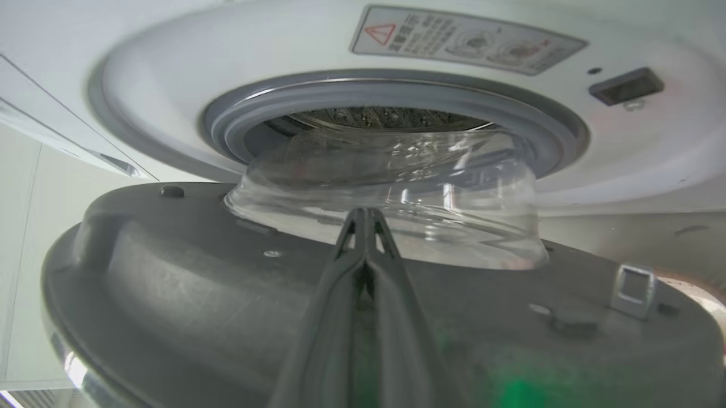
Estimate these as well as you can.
the grey gasket located at (397, 94) camera range:
15.0cm
the grey gasket located at (397, 94) to the spot at pixel (161, 130) dist:
18.6cm
distance from camera to the spot at pixel (654, 243):
40.2cm
depth order the spot at pixel (587, 221) vs the spot at pixel (135, 97) - farther:
the spot at pixel (587, 221)
sensor-to-spot at pixel (161, 130) distance:
21.4cm
